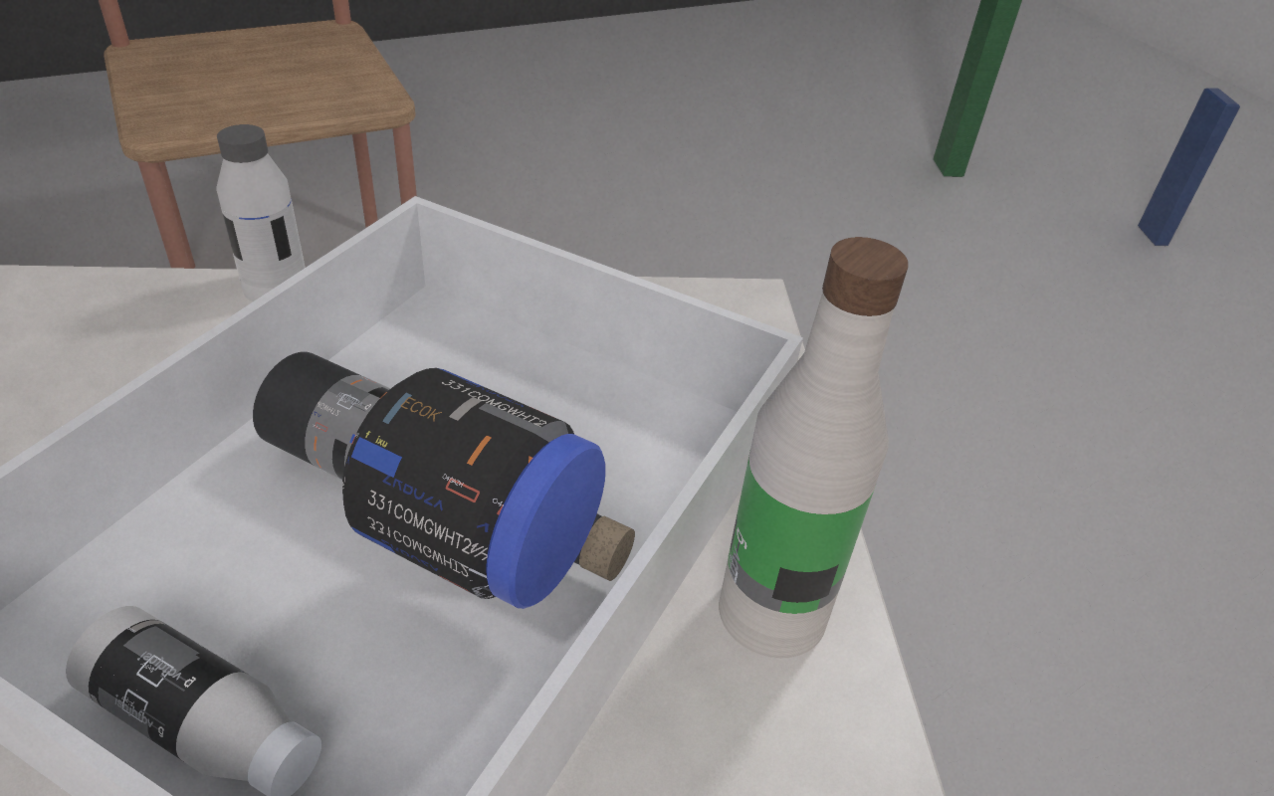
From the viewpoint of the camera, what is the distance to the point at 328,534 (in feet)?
1.75

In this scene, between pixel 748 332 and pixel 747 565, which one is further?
pixel 748 332

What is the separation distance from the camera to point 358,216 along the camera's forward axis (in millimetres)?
2109

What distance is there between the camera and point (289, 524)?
0.54 metres

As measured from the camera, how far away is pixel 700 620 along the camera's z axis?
0.51 metres

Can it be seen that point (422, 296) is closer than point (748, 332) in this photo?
No

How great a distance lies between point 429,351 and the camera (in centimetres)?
65.8

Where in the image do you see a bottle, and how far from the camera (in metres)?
(257, 211), 0.641 metres

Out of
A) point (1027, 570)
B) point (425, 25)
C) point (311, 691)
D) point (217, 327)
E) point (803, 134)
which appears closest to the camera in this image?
point (311, 691)

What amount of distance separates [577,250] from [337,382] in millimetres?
1559

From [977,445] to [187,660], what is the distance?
4.915 feet

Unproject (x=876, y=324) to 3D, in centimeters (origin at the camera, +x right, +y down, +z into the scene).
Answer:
(9.4, -2.9, 36.8)

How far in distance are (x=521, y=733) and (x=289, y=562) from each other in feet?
0.68

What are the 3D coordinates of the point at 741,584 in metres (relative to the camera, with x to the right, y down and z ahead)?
(0.053, 0.095, 0.474)

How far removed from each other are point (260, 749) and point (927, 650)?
1131 millimetres

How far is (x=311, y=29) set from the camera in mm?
1720

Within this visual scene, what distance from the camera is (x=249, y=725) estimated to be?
40.4cm

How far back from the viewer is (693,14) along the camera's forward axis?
3204mm
